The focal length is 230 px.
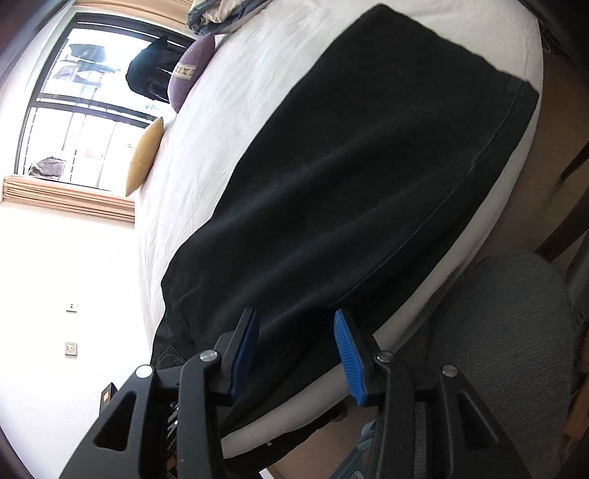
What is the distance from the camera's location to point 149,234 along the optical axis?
2.033 ft

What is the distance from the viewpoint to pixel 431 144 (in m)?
0.115

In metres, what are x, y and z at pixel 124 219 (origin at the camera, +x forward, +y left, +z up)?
(1.970, 1.865, 0.377)

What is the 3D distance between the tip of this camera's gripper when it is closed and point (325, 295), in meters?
0.025

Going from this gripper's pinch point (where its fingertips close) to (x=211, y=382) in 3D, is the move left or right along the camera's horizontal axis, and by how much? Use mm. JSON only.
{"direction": "left", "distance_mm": 31}

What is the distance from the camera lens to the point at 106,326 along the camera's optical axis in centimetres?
102.2

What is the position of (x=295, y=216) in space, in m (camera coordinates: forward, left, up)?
(0.176, -0.001, 0.030)

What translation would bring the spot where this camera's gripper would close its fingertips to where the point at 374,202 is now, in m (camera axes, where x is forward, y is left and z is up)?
(0.009, -0.050, 0.069)

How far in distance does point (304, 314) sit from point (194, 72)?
1054 mm

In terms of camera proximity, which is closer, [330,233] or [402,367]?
[402,367]

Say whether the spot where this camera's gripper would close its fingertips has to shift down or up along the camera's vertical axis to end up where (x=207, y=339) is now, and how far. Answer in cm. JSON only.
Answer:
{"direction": "down", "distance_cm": 6.6}

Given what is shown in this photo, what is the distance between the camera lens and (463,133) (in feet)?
0.327

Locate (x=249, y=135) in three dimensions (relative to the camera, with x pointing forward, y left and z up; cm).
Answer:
(27.7, 6.1, 16.2)

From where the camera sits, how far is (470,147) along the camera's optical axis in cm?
9.8

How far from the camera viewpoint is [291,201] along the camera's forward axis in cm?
17.6

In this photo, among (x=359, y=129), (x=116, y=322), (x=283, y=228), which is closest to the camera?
(x=359, y=129)

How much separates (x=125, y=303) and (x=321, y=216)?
169.9 cm

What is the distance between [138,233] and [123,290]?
929 mm

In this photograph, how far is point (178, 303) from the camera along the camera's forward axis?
0.965 ft

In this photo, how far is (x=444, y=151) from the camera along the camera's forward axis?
110 millimetres

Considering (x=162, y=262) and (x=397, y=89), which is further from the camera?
(x=162, y=262)

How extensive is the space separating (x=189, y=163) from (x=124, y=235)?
2038 mm

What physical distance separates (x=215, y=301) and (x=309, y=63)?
31.9 centimetres

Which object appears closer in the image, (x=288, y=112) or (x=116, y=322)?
(x=288, y=112)

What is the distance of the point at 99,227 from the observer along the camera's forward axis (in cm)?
164.8

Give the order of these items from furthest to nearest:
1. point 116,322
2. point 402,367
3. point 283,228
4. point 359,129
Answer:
point 116,322 → point 283,228 → point 359,129 → point 402,367

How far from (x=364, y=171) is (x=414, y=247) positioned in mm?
63
